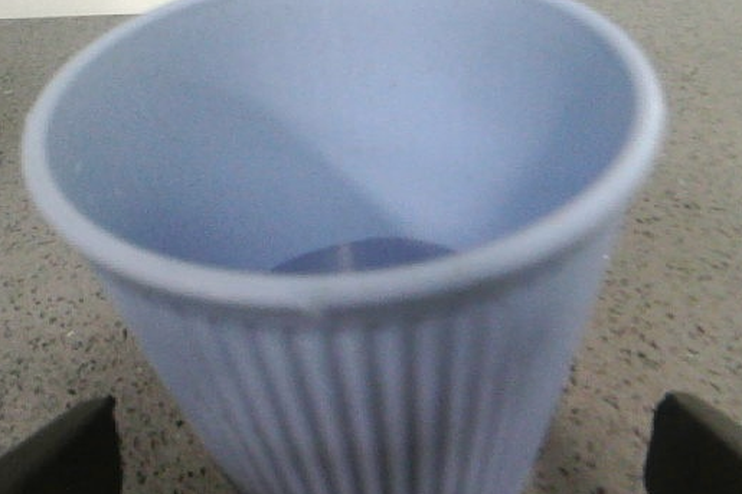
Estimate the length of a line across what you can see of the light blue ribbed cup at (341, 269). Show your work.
True size ≈ 7.9 cm
Edge pixels: (171, 389), (644, 58)
Size in the image = √((644 − 171)² + (389 − 58)²) = 577 px
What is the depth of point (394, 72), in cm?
13.4
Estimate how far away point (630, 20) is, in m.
0.358
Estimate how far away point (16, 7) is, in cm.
38.8
